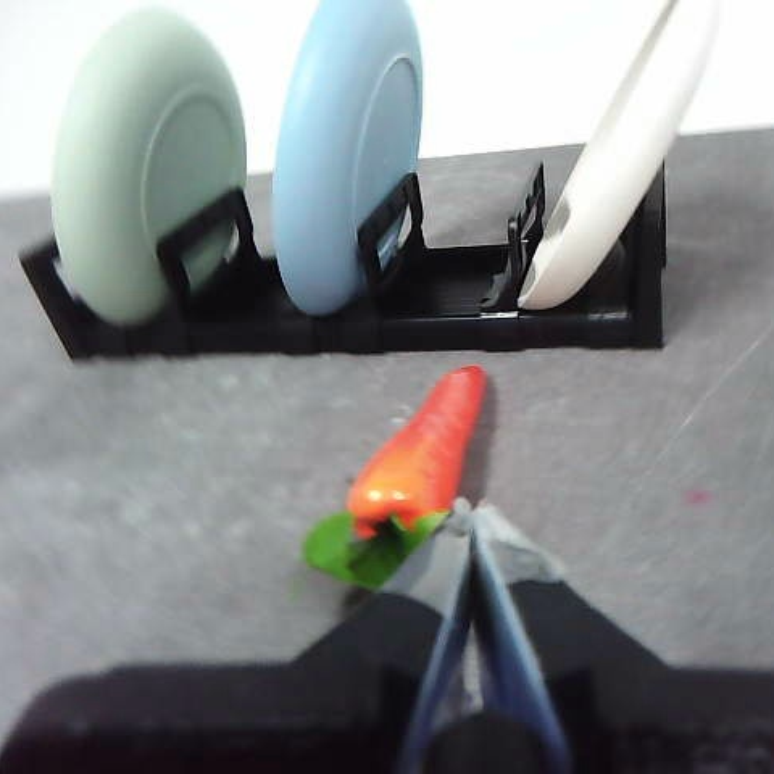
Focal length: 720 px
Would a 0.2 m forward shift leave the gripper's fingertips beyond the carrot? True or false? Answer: true
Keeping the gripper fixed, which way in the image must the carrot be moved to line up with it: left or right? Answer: right
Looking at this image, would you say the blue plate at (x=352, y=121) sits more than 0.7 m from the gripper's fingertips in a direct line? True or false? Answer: false
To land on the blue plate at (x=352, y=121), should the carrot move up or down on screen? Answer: up
